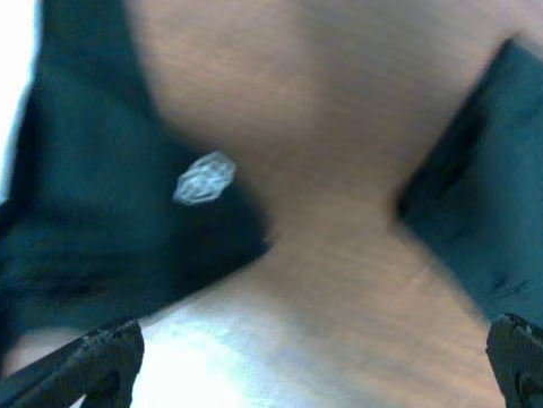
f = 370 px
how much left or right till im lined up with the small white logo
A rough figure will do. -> Maybe 46 millimetres to the left.
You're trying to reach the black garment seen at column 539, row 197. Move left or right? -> Right, no doubt.
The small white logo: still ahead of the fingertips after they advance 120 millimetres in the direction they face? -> No.
